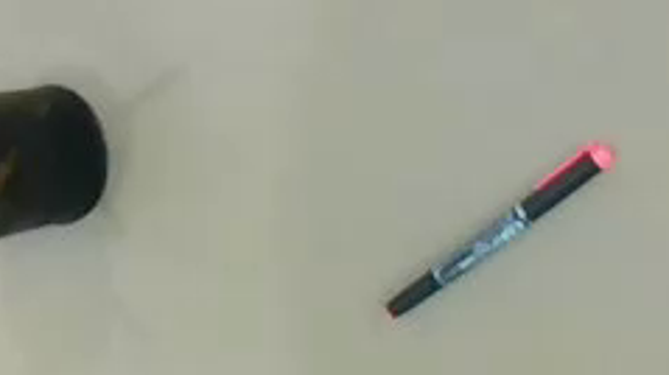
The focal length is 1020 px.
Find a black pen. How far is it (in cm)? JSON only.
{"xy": [592, 158], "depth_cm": 44.3}
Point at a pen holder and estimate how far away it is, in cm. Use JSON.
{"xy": [37, 132], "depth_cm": 51.2}
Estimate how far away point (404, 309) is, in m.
0.49
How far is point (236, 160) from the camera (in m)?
0.53
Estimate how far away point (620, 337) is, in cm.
45.7
